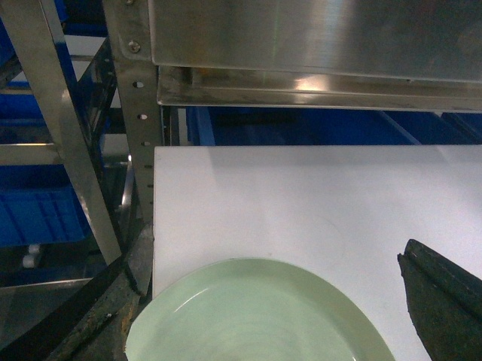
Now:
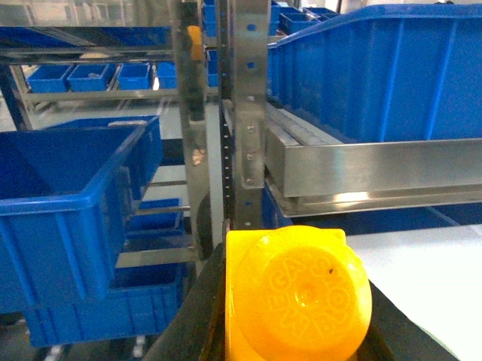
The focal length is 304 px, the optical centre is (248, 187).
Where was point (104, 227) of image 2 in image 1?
out of view
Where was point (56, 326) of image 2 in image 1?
out of view
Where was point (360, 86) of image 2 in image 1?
out of view
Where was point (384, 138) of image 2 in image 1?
out of view
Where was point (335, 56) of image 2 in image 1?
out of view
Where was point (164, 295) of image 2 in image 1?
[56, 201]
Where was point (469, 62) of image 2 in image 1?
out of view
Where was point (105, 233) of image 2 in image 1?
out of view
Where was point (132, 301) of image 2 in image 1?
[13, 206]
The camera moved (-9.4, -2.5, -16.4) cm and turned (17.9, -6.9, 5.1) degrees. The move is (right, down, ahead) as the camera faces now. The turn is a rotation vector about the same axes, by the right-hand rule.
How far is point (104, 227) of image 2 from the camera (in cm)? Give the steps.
Same point in image 1: out of view, so can't triangulate
Depth ≈ 42.9 cm
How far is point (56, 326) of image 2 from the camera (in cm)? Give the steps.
Same point in image 1: out of view, so can't triangulate
Depth ≈ 78.6 cm
